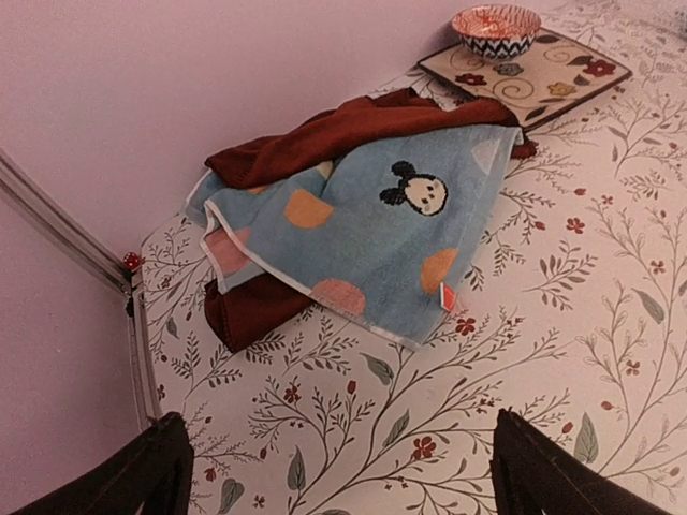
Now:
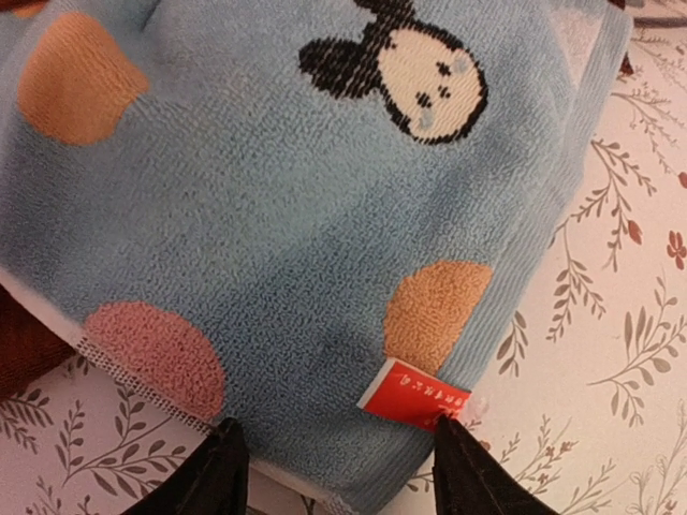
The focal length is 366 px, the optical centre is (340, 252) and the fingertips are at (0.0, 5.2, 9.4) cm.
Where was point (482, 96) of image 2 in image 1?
[446, 192]
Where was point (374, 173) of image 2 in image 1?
[411, 228]
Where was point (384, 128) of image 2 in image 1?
[411, 212]
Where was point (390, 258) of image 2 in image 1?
[420, 254]
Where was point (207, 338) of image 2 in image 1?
[359, 288]
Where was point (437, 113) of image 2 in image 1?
[431, 204]
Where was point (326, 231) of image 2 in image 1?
[398, 249]
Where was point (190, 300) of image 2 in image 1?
[352, 276]
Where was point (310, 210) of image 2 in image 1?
[391, 243]
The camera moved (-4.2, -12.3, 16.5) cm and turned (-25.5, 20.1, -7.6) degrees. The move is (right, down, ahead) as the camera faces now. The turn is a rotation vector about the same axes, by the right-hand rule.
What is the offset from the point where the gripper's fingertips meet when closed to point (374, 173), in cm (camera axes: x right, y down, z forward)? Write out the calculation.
Match in image 1: (411, 228)
Lens distortion: small
Corrected for the turn = (411, 228) rotated by (25.5, -20.1, 7.6) degrees = (295, 49)
Parallax in y = 49 − 173 = -124 px
Pixels from centre = 49 − 252 = -203 px
Depth = (focal length × move down − pixels from centre × move ahead) / parallax = (366 × (-12.3) − (-203) × 16.5) / (-124) = (-4501.8 − (-3349.5)) / (-124) = -1152.3 / (-124) = 9.3 cm
Right of the camera = (x − centre x) × depth / focal length = (374 − 340) × 9.3 / 366 = 0.9 cm
Down from the camera = (y − centre y) × depth / focal length = (173 − 252) × 9.3 / 366 = -2.0 cm
Offset = (right, down, depth) − fingertips = (0.9, -2.0, 9.3) − (0.0, 5.2, 9.4) = (0.9, -7.2, -0.1) cm
If I closed now, would that point be between the fingertips? no
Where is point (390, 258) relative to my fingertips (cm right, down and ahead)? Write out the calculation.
Match in image 1: (420, 254)
Lens distortion: small
Corrected for the turn = (420, 254) rotated by (25.5, -20.1, 7.6) degrees = (300, 83)
Parallax in y = 83 − 258 = -175 px
Pixels from centre = 83 − 252 = -169 px
Depth = (focal length × move down − pixels from centre × move ahead) / parallax = (366 × (-12.3) − (-169) × 16.5) / (-175) = (-4501.8 − (-2788.5)) / (-175) = -1713.3 / (-175) = 9.8 cm
Right of the camera = (x − centre x) × depth / focal length = (390 − 340) × 9.8 / 366 = 1.3 cm
Down from the camera = (y − centre y) × depth / focal length = (258 − 252) × 9.8 / 366 = 0.2 cm
Offset = (right, down, depth) − fingertips = (1.3, 0.2, 9.8) − (0.0, 5.2, 9.4) = (1.3, -5.0, 0.4) cm
If I closed now, would that point be between the fingertips? no
